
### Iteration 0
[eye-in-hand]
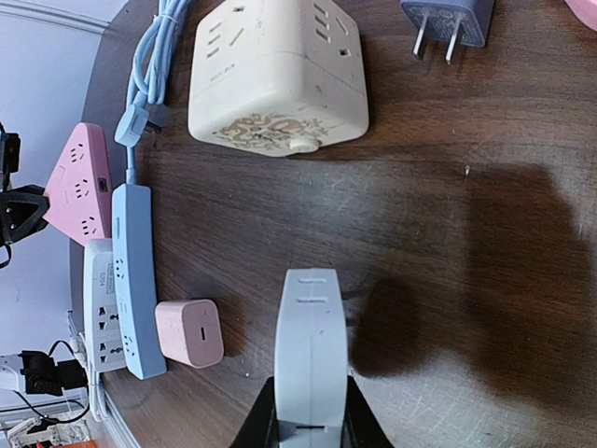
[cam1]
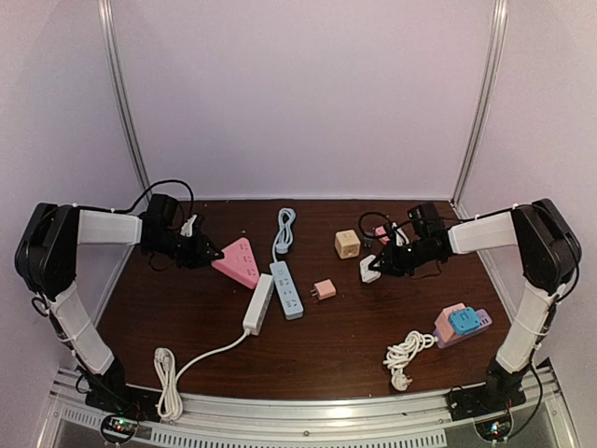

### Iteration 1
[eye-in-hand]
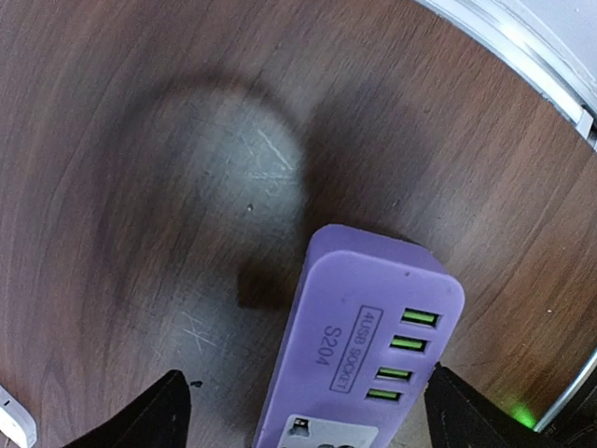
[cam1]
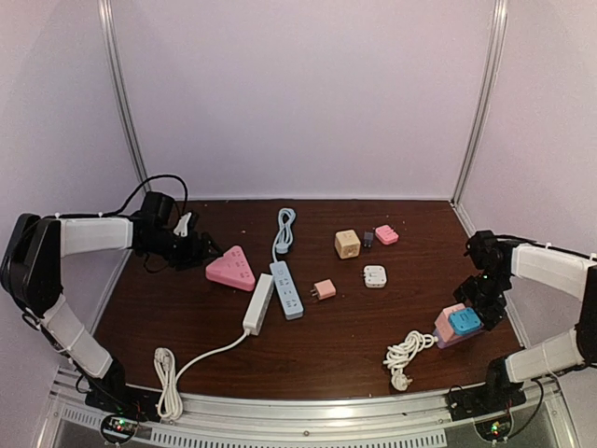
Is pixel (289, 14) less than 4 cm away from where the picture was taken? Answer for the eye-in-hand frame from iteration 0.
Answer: No.
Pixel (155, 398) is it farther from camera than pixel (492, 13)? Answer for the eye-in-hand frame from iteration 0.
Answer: Yes.
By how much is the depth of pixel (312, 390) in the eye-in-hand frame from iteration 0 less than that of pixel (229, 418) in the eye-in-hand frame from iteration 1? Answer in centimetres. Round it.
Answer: 7
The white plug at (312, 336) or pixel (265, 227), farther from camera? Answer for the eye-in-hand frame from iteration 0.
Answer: pixel (265, 227)
